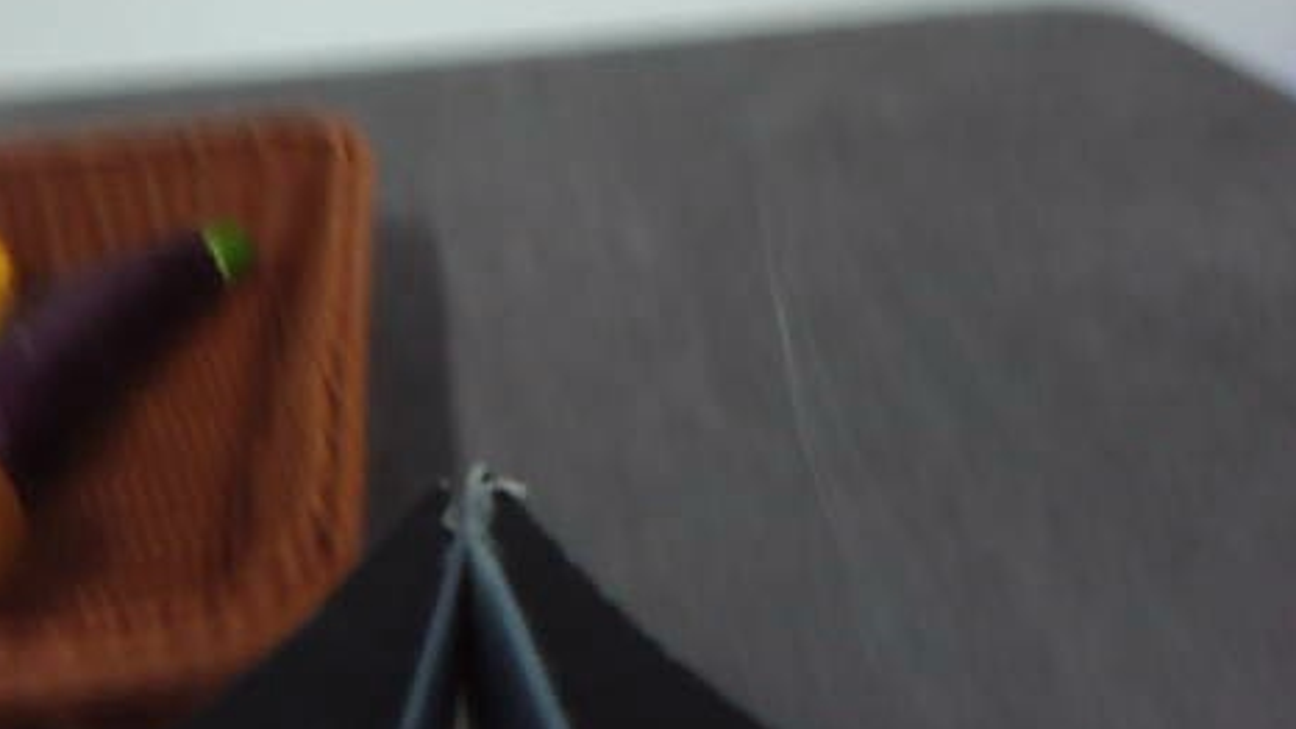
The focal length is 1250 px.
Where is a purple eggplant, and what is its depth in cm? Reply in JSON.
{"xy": [65, 354], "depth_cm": 35.6}
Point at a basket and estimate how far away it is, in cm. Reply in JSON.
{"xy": [201, 524], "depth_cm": 34.3}
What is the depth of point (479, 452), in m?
0.382
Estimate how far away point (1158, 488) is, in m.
0.345
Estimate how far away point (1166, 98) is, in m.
0.586
